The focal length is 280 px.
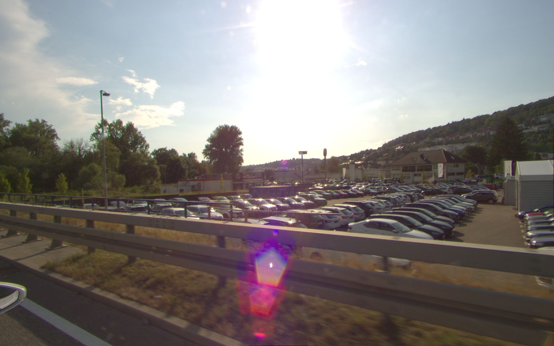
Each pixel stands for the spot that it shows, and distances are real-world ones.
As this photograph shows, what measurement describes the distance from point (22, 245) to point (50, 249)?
1153mm

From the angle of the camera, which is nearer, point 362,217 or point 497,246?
point 497,246

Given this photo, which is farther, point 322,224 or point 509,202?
point 509,202

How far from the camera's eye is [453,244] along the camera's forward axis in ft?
55.3

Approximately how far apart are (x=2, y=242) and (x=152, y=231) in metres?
5.77

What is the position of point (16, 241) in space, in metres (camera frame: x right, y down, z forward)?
(-6.48, 1.52, 7.02)

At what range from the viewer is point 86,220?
5159 mm

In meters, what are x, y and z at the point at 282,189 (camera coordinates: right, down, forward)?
(0.82, 1.63, 42.86)

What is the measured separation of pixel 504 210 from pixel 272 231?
3278 cm

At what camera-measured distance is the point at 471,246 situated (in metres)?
16.4

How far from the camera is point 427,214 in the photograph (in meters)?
20.8

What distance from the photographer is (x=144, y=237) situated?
699 cm

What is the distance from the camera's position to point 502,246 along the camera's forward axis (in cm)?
1631

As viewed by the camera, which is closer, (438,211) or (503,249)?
(503,249)

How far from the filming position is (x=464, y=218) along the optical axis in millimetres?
26913

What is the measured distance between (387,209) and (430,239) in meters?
14.5

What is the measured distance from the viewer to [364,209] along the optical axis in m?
25.5

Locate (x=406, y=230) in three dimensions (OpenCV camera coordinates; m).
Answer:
(7.01, 2.72, 15.34)

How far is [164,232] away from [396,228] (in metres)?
13.9

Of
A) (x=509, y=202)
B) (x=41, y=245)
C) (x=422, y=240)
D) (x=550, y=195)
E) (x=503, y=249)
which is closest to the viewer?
(x=41, y=245)

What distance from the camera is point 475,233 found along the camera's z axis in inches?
783

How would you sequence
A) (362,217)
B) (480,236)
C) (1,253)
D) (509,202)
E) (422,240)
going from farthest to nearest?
(509,202)
(362,217)
(480,236)
(422,240)
(1,253)

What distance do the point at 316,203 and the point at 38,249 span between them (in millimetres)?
32286
